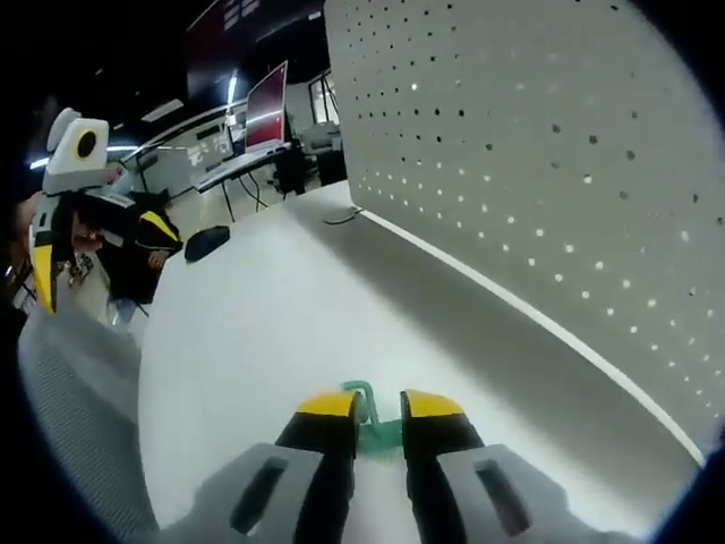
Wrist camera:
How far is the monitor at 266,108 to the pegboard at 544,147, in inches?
28.0 inches

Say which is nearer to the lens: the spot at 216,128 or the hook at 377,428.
The hook at 377,428

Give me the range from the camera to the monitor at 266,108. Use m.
0.509 meters

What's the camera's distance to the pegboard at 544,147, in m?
0.108 meters

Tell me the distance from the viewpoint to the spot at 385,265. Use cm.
25.7 centimeters

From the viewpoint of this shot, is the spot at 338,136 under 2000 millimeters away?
No

